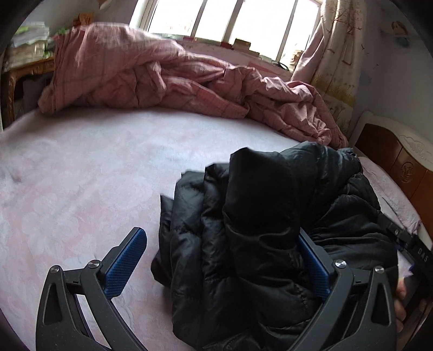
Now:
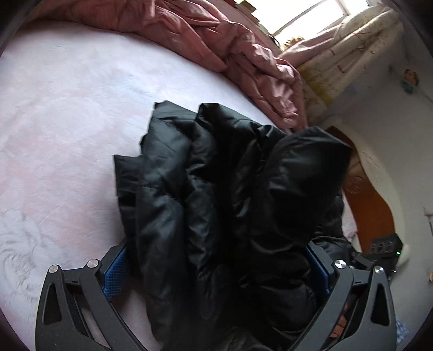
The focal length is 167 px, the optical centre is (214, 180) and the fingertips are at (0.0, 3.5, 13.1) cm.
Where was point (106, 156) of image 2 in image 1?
[157, 215]
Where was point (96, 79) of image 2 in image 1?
[136, 157]
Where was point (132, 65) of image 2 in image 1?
[163, 138]
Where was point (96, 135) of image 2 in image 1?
[147, 201]
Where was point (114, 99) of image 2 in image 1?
[156, 171]
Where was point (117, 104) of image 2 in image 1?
[159, 174]
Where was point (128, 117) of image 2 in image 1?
[170, 184]
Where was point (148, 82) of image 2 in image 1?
[181, 149]
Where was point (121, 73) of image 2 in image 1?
[155, 147]
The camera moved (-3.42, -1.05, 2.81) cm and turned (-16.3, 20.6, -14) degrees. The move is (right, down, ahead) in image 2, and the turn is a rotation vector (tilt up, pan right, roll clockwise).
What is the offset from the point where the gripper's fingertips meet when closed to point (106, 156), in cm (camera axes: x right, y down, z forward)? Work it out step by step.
In image 1: (157, 215)
Lens distortion: too large to triangulate
Depth by eye ≈ 11.1 cm
Right of the camera ≈ -8.6 cm
Down from the camera ≈ -1.9 cm
From the fingertips = (right, down, depth) - fingertips = (-8.6, -1.9, 11.1) - (0.0, 3.5, 13.1) = (-8.6, -5.4, -2.0) cm
Would the fingertips close on that exact spot? no
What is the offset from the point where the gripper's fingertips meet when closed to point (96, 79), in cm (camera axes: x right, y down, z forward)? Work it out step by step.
In image 1: (136, 157)
Lens distortion: too large to triangulate
Depth by eye ≈ 13.3 cm
Right of the camera ≈ -14.2 cm
Down from the camera ≈ -12.1 cm
From the fingertips = (right, down, depth) - fingertips = (-14.2, -12.1, 13.3) - (0.0, 3.5, 13.1) = (-14.2, -15.6, 0.2) cm
Would the fingertips close on that exact spot? no
